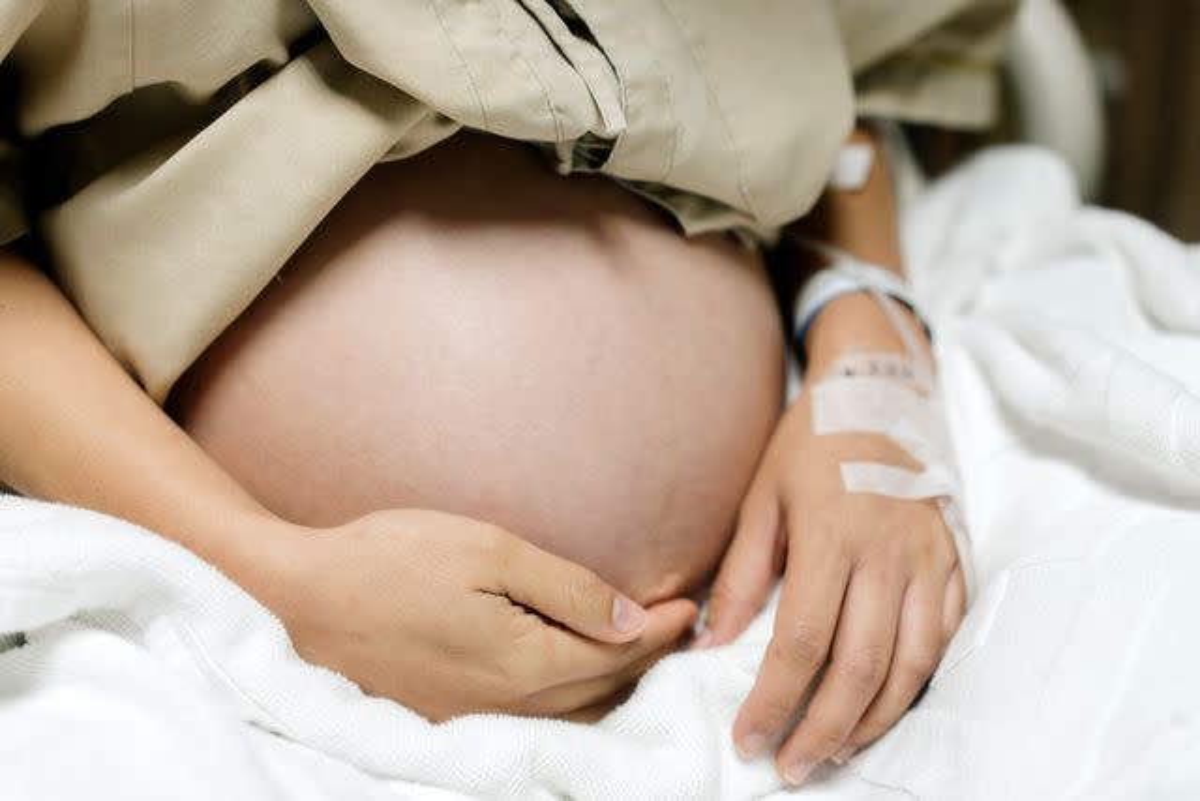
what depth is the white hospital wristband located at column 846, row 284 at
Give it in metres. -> The depth is 1.032m.
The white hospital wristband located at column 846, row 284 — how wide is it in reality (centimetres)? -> 2.3cm
